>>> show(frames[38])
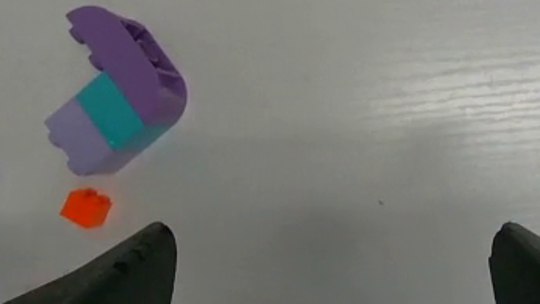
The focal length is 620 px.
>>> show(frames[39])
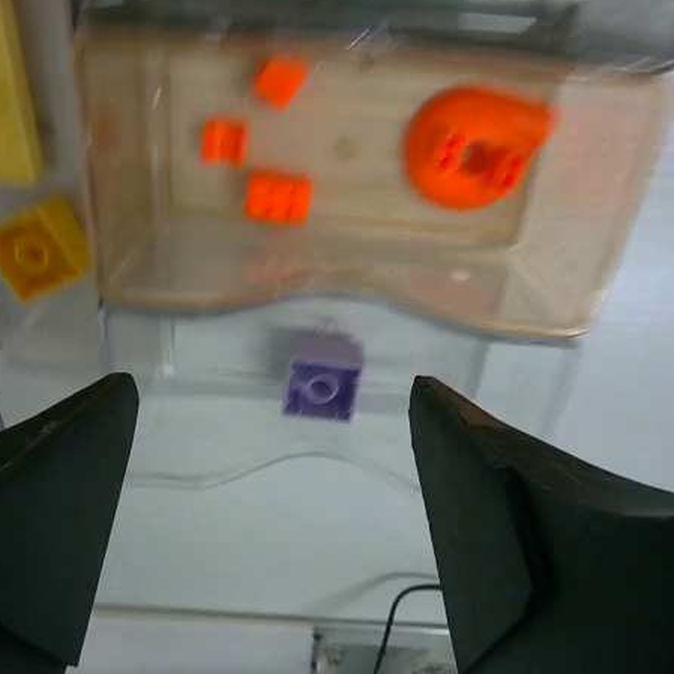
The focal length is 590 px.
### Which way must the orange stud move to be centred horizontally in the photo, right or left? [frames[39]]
Left

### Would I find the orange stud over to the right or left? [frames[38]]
Left

